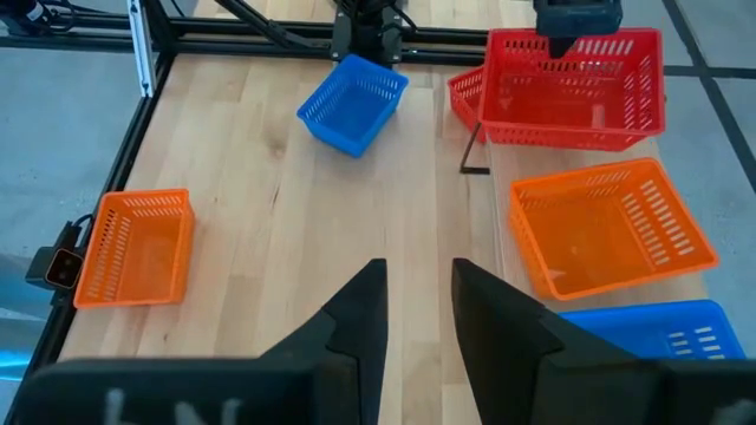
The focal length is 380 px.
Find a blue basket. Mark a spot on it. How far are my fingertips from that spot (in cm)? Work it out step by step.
Where the fingertips would meet: at (412, 275), depth: about 10.9 cm
Blue basket: at (345, 112), depth: about 63.7 cm
Forward = object depth - fingertip depth = 63.7 - 10.9 = 52.8 cm
Right of the fingertips: about -6.1 cm
Down from the fingertips: about -18.5 cm
Straight-line distance = sqrt(forward^2 + right^2 + down^2) = sqrt(52.8^2 + (-6.1)^2 + (-18.5)^2) = 56.3 cm
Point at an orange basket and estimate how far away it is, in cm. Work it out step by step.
Pixel: (135, 270)
Edges: (131, 191), (135, 303)
Size in the image = sqrt((135 - 131)^2 + (303 - 191)^2) = 112 px
Actual size: about 15.0 cm
Depth = focal length * actual size / size in the image = 380 * 15.0 / 112 = 50.9 cm
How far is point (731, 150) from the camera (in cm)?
164.2
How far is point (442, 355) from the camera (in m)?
0.480
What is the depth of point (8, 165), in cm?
152.2
